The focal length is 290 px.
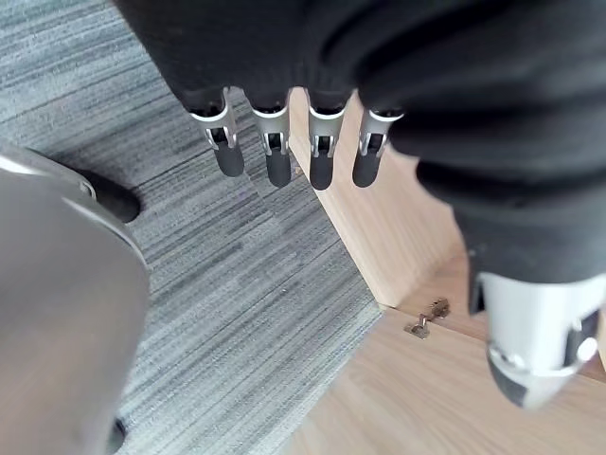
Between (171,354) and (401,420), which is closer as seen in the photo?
(401,420)

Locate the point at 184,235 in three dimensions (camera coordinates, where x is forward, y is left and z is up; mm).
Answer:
(557, 249, -1)

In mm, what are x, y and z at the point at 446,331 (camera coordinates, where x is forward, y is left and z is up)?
(538, -251, -180)

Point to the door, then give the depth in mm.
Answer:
(379, 228), 660 mm

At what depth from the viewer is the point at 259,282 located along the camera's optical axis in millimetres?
618

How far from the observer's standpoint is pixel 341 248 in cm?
69.0

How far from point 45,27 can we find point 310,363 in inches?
31.51

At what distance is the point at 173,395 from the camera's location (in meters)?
0.555

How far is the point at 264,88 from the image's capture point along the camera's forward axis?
0.077 m

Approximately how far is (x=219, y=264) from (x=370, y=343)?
0.372 metres

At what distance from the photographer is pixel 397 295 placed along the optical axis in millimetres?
683

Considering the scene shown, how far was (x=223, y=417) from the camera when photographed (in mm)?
592

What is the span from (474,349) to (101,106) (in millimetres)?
757

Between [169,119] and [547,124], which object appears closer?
[547,124]

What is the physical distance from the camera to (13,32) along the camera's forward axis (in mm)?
446

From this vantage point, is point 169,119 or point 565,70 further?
point 169,119

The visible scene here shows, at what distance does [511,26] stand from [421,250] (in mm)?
714

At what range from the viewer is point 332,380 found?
63.2cm
